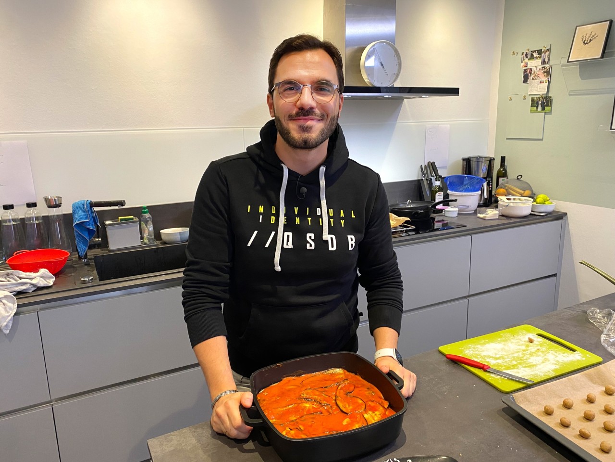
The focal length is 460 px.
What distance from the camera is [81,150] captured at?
7.16ft

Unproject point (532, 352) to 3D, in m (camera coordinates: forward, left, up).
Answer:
(1.24, -0.61, -0.33)

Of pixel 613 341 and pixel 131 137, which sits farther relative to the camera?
pixel 131 137

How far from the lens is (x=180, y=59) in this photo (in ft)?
7.65

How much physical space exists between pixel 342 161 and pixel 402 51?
194 centimetres

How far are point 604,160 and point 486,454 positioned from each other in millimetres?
2427

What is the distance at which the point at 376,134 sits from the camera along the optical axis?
2.98 meters

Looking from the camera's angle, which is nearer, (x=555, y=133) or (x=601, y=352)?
(x=601, y=352)

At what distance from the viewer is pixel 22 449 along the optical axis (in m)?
1.76

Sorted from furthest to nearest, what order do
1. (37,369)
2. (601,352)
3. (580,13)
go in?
(580,13)
(37,369)
(601,352)

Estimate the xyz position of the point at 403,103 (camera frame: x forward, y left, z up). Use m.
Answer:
(3.03, -0.64, 0.85)

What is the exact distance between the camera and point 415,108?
308 centimetres

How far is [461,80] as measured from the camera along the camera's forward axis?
10.6 ft

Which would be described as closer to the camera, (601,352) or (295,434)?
(295,434)

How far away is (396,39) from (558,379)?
2.40 meters

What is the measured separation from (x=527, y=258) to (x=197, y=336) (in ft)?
7.97

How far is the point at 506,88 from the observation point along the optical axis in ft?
10.6

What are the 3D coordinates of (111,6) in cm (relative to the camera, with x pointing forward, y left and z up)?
(214, 92, 105)

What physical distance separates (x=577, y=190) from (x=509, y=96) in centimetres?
83

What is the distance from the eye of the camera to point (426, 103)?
3123mm

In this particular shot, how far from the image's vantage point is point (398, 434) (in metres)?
0.85

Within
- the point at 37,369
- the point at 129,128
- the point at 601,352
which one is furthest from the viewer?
the point at 129,128

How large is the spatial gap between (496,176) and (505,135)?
30 cm
